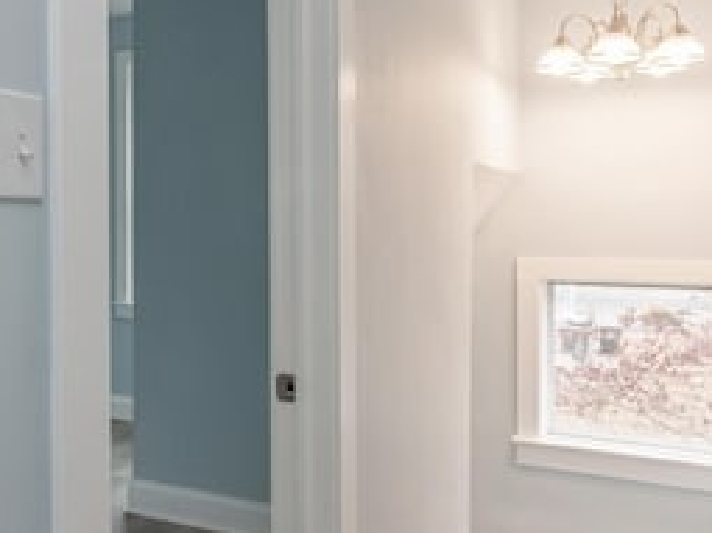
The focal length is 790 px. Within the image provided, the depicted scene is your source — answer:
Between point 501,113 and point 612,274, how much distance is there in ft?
3.10

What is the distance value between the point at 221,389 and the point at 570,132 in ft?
6.76

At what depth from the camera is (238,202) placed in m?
3.34

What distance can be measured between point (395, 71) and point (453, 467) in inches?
58.2

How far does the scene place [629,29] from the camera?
12.3ft

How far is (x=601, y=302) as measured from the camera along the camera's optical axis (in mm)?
4067

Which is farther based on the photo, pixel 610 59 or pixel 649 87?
pixel 649 87

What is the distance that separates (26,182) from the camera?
2.77ft

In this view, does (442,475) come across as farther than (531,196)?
No

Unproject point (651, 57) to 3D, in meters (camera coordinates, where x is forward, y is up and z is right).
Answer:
(3.28, 0.82, 1.12)

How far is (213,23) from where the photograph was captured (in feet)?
11.0

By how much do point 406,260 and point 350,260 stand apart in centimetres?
56

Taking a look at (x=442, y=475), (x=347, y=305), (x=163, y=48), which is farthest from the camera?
(x=163, y=48)

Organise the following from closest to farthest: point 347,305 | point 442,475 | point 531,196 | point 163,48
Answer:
point 347,305 → point 442,475 → point 163,48 → point 531,196

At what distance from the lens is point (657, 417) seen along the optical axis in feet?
13.2

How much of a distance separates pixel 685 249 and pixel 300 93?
8.74ft

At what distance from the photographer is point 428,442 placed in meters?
2.58

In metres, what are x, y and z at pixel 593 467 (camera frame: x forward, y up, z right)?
(3.95, -0.92, 1.05)

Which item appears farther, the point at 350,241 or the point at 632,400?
the point at 632,400

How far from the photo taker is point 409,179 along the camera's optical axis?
231cm

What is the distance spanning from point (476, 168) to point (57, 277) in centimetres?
252

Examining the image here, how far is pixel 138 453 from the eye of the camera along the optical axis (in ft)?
11.5

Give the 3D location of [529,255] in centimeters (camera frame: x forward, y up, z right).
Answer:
(407, 7, 81)
